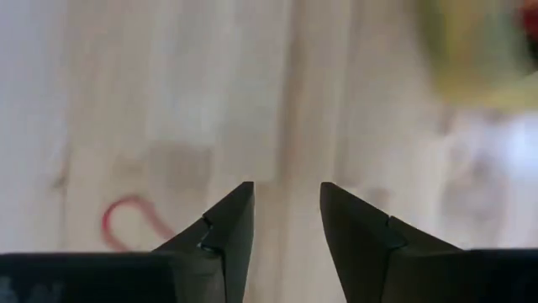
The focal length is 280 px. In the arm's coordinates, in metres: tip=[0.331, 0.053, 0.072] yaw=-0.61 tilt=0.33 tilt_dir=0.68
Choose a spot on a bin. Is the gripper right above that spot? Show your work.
Bin: pixel (477, 74)
Where the gripper would land: (271, 171)
Gap right in the image ≈ 0.113 m
Gap up in the image ≈ 0.060 m
Image right, in the arm's axes = (cos(yaw), sin(yaw)) = (cos(-0.61), sin(-0.61)) = (0.820, -0.573)
Image up, in the arm's axes = (-sin(yaw), cos(yaw)) = (0.573, 0.820)
Move = gap right · image right + gap up · image up = 0.113 · (0.820, -0.573) + 0.060 · (0.573, 0.820) = (0.127, -0.016) m
Target = tip + move = (0.331, 0.053) + (0.127, -0.016) = (0.458, 0.037) m
Distance to move = √(0.127² + (-0.016)²) = 0.128 m
Lined up (within 0.02 m)? 0.128 ≥ 0.02, so no
